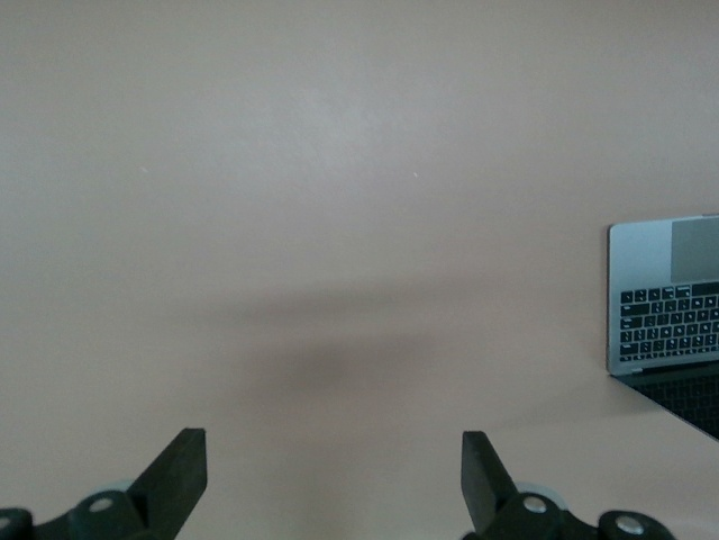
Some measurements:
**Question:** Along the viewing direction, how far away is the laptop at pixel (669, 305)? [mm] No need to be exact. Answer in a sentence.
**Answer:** Looking through the camera, the laptop at pixel (669, 305) is about 586 millimeters away.

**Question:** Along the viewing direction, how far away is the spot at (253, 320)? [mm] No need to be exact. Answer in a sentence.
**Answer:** Looking through the camera, the spot at (253, 320) is about 557 millimeters away.

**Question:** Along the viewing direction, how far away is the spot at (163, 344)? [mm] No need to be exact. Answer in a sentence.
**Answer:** Looking through the camera, the spot at (163, 344) is about 554 millimeters away.

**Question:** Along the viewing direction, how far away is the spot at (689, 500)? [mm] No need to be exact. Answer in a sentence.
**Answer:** Looking through the camera, the spot at (689, 500) is about 644 millimeters away.

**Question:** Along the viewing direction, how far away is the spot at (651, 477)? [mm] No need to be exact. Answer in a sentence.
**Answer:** Looking through the camera, the spot at (651, 477) is about 634 millimeters away.

